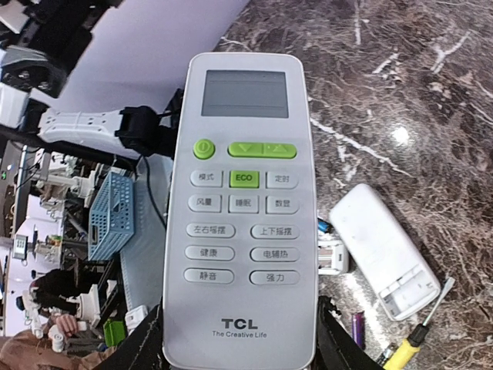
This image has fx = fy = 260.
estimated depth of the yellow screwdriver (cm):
16.4
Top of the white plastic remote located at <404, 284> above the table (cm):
1.8
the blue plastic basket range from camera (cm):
68.3
